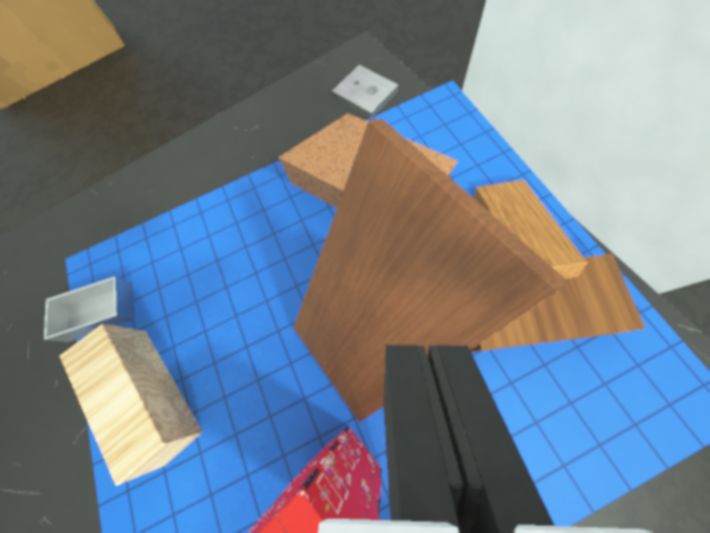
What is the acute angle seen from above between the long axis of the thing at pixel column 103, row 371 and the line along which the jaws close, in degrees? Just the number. 48
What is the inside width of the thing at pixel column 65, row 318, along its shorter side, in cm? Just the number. 4
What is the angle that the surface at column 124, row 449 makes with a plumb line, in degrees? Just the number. 90
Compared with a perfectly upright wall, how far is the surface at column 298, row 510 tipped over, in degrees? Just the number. 90
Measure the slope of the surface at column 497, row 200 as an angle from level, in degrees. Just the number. 20
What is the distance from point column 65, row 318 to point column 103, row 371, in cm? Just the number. 13
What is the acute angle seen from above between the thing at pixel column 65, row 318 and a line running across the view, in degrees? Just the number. 18
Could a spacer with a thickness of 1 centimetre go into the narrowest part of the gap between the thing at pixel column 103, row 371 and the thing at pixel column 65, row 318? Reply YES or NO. YES
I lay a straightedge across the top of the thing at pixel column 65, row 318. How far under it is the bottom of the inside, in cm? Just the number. 2
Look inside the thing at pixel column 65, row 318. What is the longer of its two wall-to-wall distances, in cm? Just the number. 7
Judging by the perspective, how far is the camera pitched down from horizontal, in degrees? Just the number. 70
